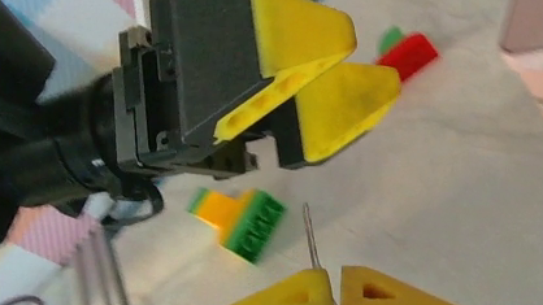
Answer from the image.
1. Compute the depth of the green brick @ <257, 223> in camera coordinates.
0.489 m.
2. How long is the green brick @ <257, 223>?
0.061 m.
